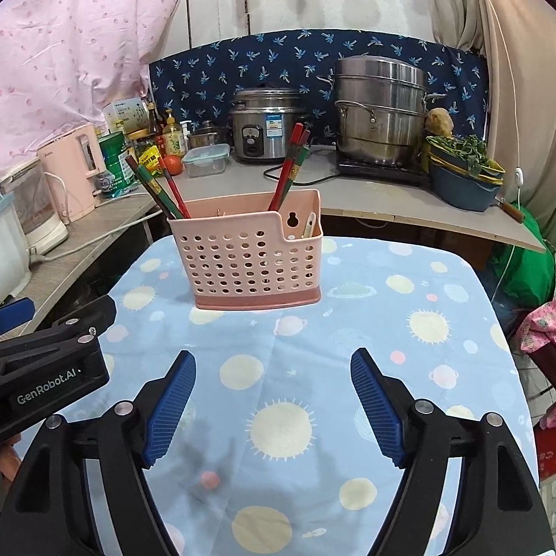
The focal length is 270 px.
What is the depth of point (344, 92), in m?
0.57
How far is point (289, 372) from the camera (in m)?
0.29
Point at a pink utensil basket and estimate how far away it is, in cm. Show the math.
Position in the image: (249, 257)
Edges: (181, 257), (321, 246)
Apparent size = √((321 - 181)² + (257 - 246)²) = 140 px
Physical size ≈ 18.0 cm
Distance = focal length × physical size / apparent size = 270 × 18.0 / 140 = 34.7 cm
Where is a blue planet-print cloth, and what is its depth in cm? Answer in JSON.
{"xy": [272, 464], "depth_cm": 21.5}
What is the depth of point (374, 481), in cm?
18.8
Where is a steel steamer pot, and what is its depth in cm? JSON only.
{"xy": [382, 95], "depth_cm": 50.6}
